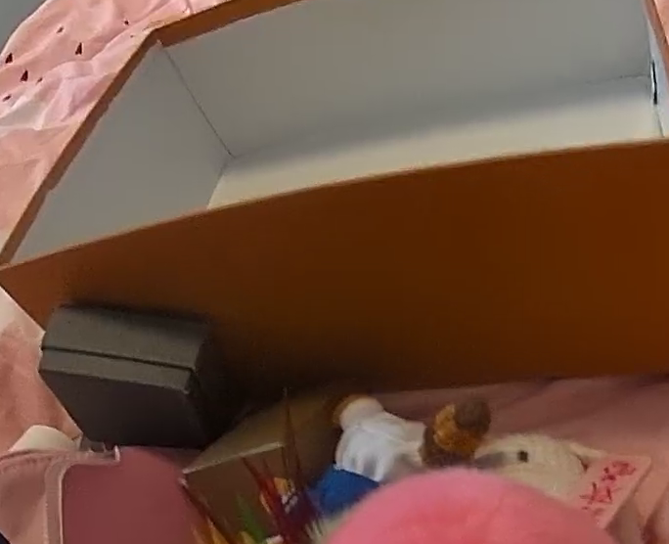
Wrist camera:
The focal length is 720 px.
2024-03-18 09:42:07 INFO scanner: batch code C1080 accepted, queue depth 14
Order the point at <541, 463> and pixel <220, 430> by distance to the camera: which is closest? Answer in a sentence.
In the comparison between the point at <541, 463> and pixel <220, 430>, the closer to the camera is the point at <541, 463>.
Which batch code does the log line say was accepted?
C1080
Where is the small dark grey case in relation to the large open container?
It is next to the large open container, in front of its lower left side.
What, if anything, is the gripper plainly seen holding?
No gripper is clearly visible, so nothing can be seen being held.
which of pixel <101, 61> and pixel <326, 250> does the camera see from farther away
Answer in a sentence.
Of pixel <101, 61> and pixel <326, 250>, the one farther from the camera is pixel <101, 61>.
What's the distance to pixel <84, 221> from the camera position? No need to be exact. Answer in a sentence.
The image puts pixel <84, 221> at a depth of 15 inches.
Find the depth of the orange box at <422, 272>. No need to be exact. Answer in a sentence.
The scene depth at the orange box at <422, 272> is 10 inches.
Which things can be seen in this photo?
Open orange-brown box, dark grey case, small figure in white and blue, fluffy pink object, pink fabric
